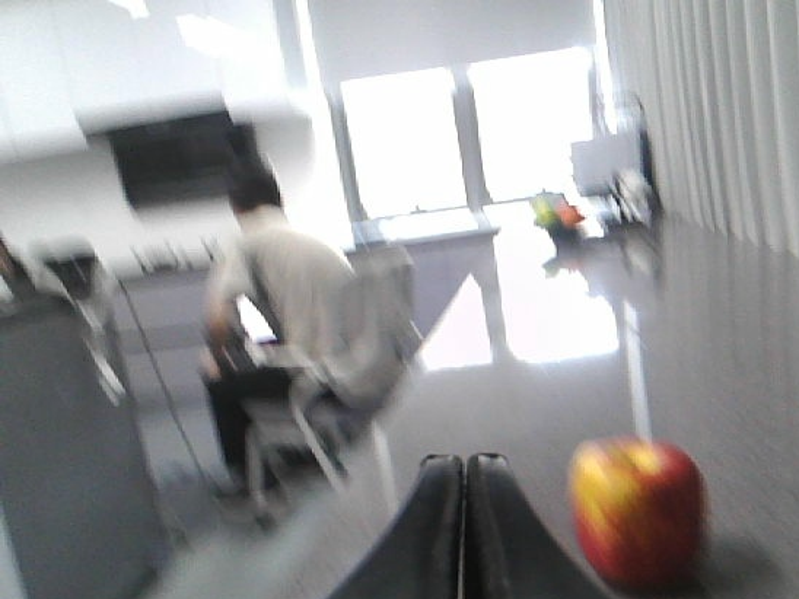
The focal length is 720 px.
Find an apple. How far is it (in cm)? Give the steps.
Position in the image: (636, 488)
Endpoints: (637, 439), (637, 588)
Apparent span = 588 − 439 = 149 px
True span ≈ 7.8 cm
Depth = focal length × true span / apparent span = 720 × 7.8 / 149 = 37.7 cm
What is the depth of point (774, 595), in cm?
35.6
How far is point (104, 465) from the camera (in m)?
2.154
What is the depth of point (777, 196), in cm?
144.6
